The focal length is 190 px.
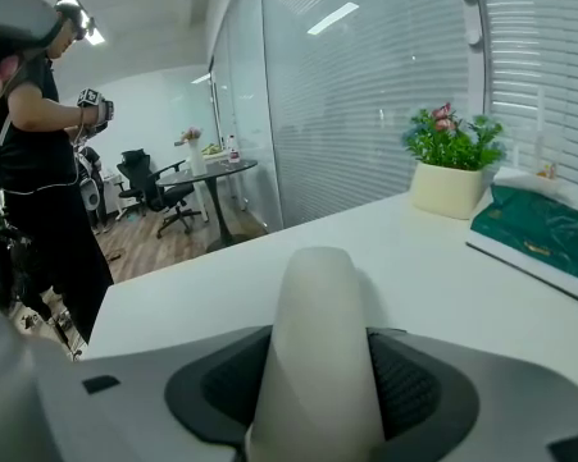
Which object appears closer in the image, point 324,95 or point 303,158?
point 324,95

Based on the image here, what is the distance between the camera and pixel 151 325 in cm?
13.8

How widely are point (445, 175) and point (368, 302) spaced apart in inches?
9.48

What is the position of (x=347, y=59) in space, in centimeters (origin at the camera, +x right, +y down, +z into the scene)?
(16.6, -54.5, 47.1)

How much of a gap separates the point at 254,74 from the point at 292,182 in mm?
836

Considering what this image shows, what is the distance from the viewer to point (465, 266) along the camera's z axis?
0.479ft

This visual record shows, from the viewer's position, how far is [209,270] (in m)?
0.198

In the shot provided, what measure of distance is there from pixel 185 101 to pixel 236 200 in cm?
237.3

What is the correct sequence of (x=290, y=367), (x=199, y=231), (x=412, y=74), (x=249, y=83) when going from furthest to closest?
(x=199, y=231) > (x=249, y=83) > (x=412, y=74) > (x=290, y=367)

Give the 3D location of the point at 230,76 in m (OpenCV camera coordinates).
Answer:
(-0.655, -1.587, 1.678)

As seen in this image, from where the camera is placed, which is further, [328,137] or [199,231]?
[199,231]

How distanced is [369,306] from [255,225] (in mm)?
2046

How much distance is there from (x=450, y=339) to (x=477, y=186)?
26.0 centimetres

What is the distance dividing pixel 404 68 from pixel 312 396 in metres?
0.603

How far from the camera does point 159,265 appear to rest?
5.663ft

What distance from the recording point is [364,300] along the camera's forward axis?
141mm

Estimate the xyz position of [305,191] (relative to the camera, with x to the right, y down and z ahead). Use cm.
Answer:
(8.4, -20.7, 98.8)

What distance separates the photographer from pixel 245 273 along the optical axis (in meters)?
0.189

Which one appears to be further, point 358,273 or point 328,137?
point 328,137

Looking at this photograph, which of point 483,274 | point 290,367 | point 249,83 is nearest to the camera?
point 290,367

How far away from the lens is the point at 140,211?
3.253 metres

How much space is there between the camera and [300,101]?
0.775 m

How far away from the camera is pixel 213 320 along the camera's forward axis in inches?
5.55
